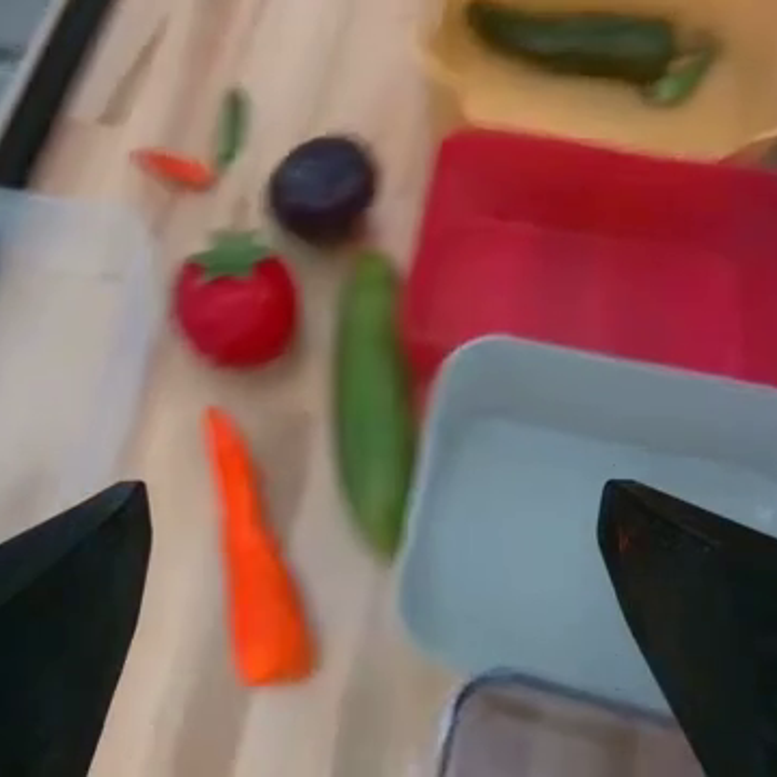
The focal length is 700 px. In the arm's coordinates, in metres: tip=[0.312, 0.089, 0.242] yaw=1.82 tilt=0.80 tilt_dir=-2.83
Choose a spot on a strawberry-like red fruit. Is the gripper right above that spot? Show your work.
Strawberry-like red fruit: at (234, 288)
Spot straight below the gripper: (370, 661)
Gap right in the picture ~ -0.061 m
Gap up in the picture ~ 0.166 m
Picture right, in the arm's axes = (cos(yaw), sin(yaw)) = (cos(1.82), sin(1.82)) = (-0.247, 0.969)
Picture up, in the arm's axes = (-sin(yaw), cos(yaw)) = (-0.969, -0.247)
Move = gap right * picture right + gap up * picture up = -0.061 * (-0.247, 0.969) + 0.166 * (-0.969, -0.247) = (-0.146, -0.100) m
Goal = tip + move = (0.312, 0.089) + (-0.146, -0.100) = (0.166, -0.011) m
Distance to move = sqrt((-0.146)**2 + (-0.100)**2) = 0.177 m
Lined up (within 0.02 m)? 0.177 >= 0.02, so no
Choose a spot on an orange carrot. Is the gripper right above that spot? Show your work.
Orange carrot: at (273, 639)
Spot straight below the gripper: (370, 661)
Gap right in the picture ~ -0.043 m
Gap up in the picture ~ 0.006 m
Picture right, in the arm's axes = (cos(yaw), sin(yaw)) = (cos(1.82), sin(1.82)) = (-0.247, 0.969)
Picture up, in the arm's axes = (-sin(yaw), cos(yaw)) = (-0.969, -0.247)
Move = gap right * picture right + gap up * picture up = -0.043 * (-0.247, 0.969) + 0.006 * (-0.969, -0.247) = (0.005, -0.043) m
Goal = tip + move = (0.312, 0.089) + (0.005, -0.043) = (0.317, 0.046) m
Distance to move = sqrt(0.005**2 + (-0.043)**2) = 0.043 m
Lined up (within 0.02 m)? 0.043 >= 0.02, so no
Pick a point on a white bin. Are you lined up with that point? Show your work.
White bin: at (555, 419)
Spot straight below the gripper: (370, 661)
Gap right in the picture ~ 0.097 m
Gap up in the picture ~ 0.110 m
Picture right, in the arm's axes = (cos(yaw), sin(yaw)) = (cos(1.82), sin(1.82)) = (-0.247, 0.969)
Picture up, in the arm's axes = (-sin(yaw), cos(yaw)) = (-0.969, -0.247)
Move = gap right * picture right + gap up * picture up = 0.097 * (-0.247, 0.969) + 0.110 * (-0.969, -0.247) = (-0.131, 0.067) m
Goal = tip + move = (0.312, 0.089) + (-0.131, 0.067) = (0.181, 0.156) m
Distance to move = sqrt((-0.131)**2 + 0.067**2) = 0.147 m
Lined up (within 0.02 m)? 0.147 >= 0.02, so no
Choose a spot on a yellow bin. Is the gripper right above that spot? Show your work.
Yellow bin: at (762, 93)
Spot straight below the gripper: (370, 661)
Gap right in the picture ~ 0.243 m
Gap up in the picture ~ 0.306 m
Picture right, in the arm's axes = (cos(yaw), sin(yaw)) = (cos(1.82), sin(1.82)) = (-0.247, 0.969)
Picture up, in the arm's axes = (-sin(yaw), cos(yaw)) = (-0.969, -0.247)
Move = gap right * picture right + gap up * picture up = 0.243 * (-0.247, 0.969) + 0.306 * (-0.969, -0.247) = (-0.357, 0.160) m
Goal = tip + move = (0.312, 0.089) + (-0.357, 0.160) = (-0.045, 0.249) m
Distance to move = sqrt((-0.357)**2 + 0.160**2) = 0.391 m
Lined up (within 0.02 m)? 0.391 >= 0.02, so no
